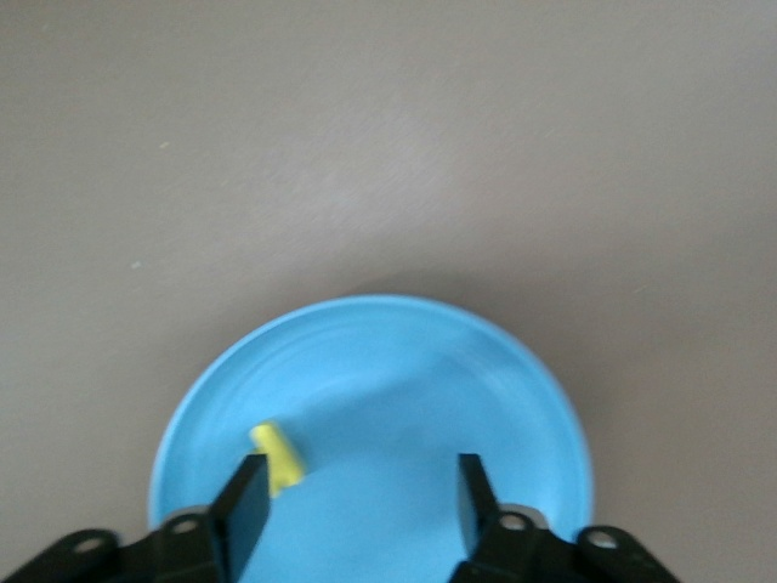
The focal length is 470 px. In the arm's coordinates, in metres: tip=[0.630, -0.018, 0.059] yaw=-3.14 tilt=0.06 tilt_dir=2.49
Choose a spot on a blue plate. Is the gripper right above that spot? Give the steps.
Blue plate: at (381, 388)
Where the gripper would land: (365, 409)
Offset right in the image ~ 0.008 m
Offset up in the image ~ 0.010 m
Image right, in the arm's axes = (cos(yaw), sin(yaw)) = (cos(-3.14), sin(-3.14)) = (-1.000, -0.002)
Image up, in the arm's axes = (-sin(yaw), cos(yaw)) = (0.002, -1.000)
Move = offset right * image right + offset up * image up = 0.008 * (-1.000, -0.002) + 0.010 * (0.002, -1.000) = (-0.008, -0.010) m
New position = tip + move = (0.630, -0.018) + (-0.008, -0.010) = (0.622, -0.028) m
Length of the move = sqrt((-0.008)**2 + (-0.010)**2) = 0.013 m
Lined up (within 0.02 m)? 0.013 < 0.02, so yes
